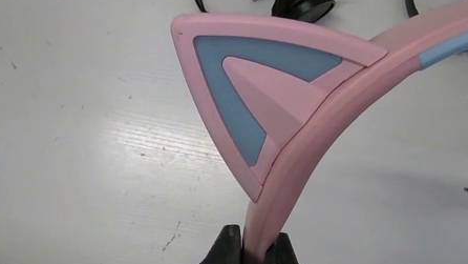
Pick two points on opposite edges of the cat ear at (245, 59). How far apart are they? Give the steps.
Actual size ≈ 3.9 cm
Opposite edges: (195, 14), (309, 116)
Size in pixels = √((309 − 195)² + (116 − 14)²) = 153 px
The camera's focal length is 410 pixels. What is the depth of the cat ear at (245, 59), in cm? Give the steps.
Distance = focal length × actual size ÷ size in pixels = 410 × 3.9 ÷ 153 = 10.5 cm
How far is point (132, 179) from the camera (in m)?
0.486
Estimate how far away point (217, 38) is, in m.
0.105
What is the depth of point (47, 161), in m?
0.481
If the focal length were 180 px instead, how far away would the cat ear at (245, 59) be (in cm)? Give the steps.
Distance = focal length × actual size ÷ size in pixels = 180 × 3.9 ÷ 153 = 4.6 cm
